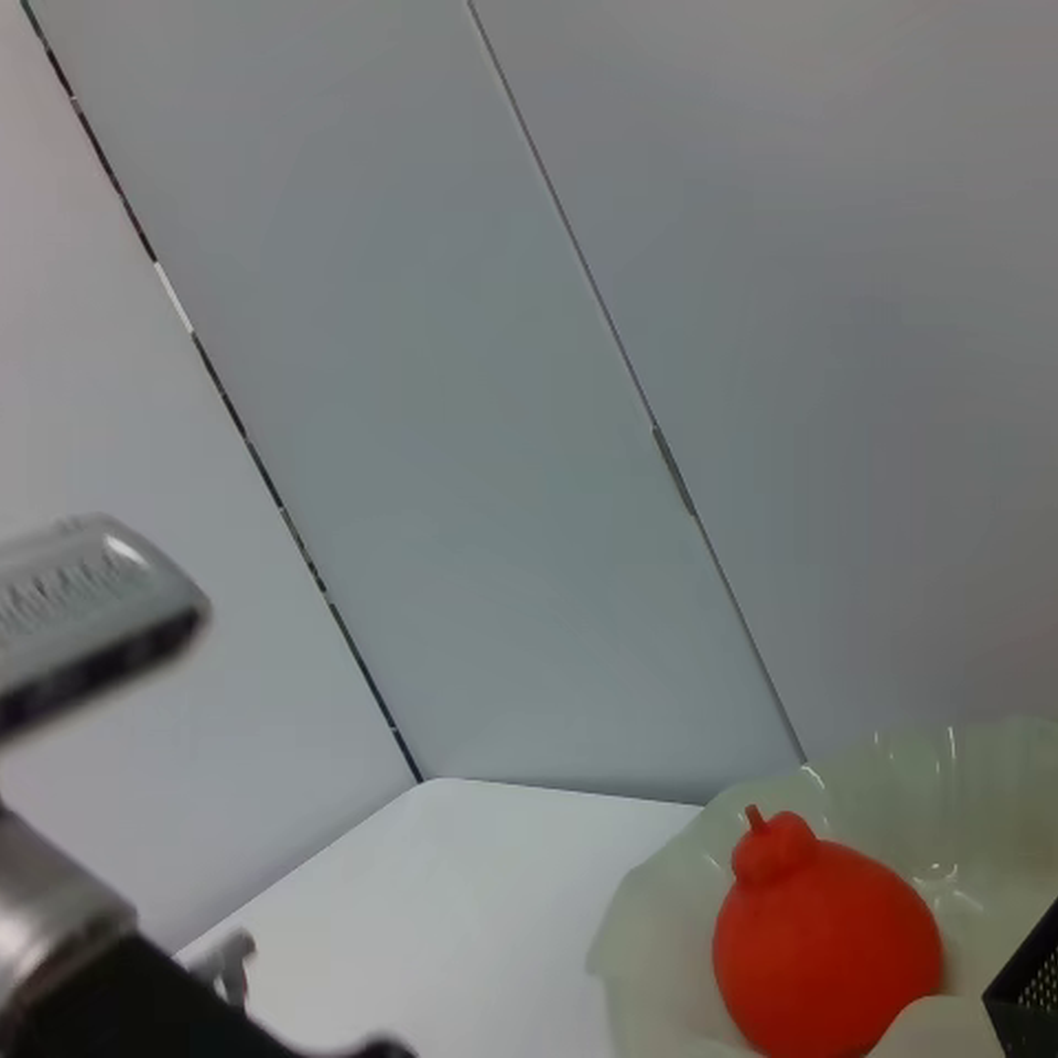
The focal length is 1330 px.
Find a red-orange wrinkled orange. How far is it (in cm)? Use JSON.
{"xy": [823, 937], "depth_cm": 47.3}
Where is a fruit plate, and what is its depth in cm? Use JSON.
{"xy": [986, 814], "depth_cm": 54.5}
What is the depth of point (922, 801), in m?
0.57
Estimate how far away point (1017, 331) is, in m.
0.48
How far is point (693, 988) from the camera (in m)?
0.52
